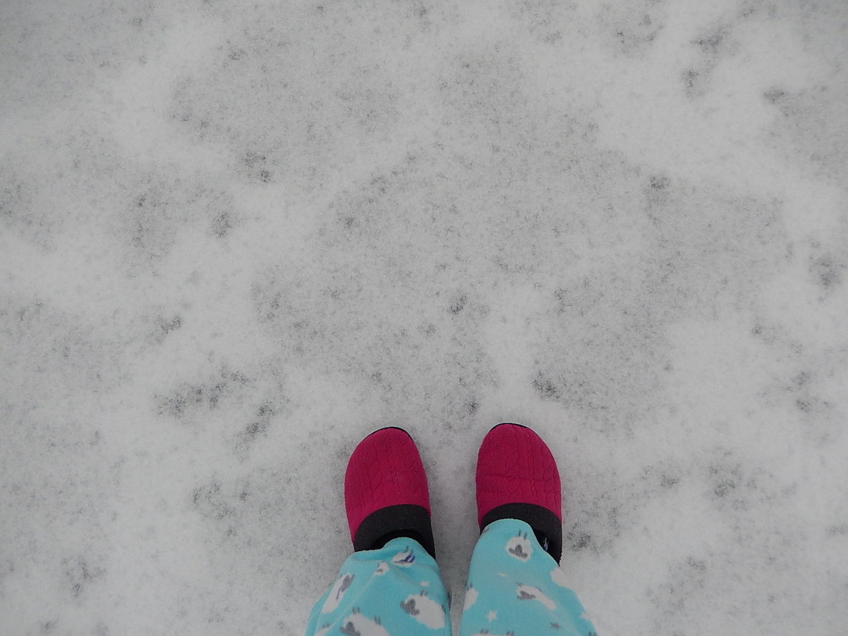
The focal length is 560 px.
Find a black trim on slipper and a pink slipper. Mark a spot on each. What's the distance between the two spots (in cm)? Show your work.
Black trim on slipper: at (535, 521), depth ≈ 66.4 cm
Pink slipper: at (521, 483), depth ≈ 67.2 cm
Gap across the image ≈ 4.6 cm
Depth gap = 67.2 − 66.4 = 0.8 cm
Distance = √(gap across the image² + depth gap²) = √(4.6² + 0.8²) = 4.7 cm
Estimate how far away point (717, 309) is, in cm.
70.8
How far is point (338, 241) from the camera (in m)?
0.724
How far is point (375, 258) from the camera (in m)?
0.721
